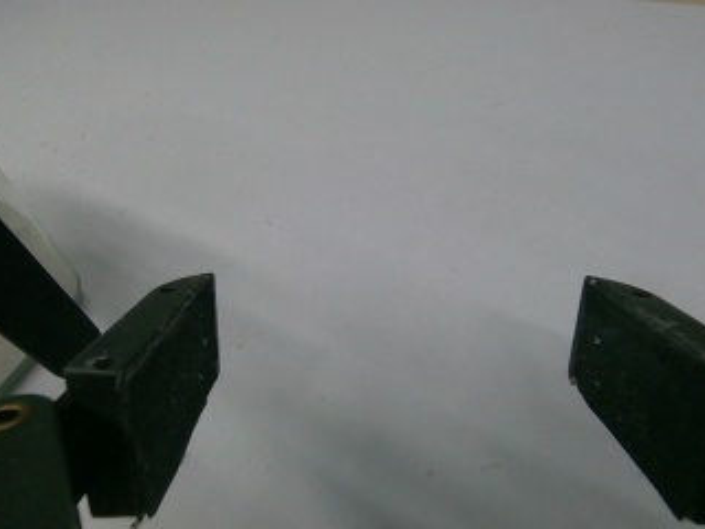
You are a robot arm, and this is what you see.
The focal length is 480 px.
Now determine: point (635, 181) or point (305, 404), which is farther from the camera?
point (635, 181)

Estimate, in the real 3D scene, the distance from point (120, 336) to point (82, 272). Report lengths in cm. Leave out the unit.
13.1

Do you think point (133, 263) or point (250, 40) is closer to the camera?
point (133, 263)

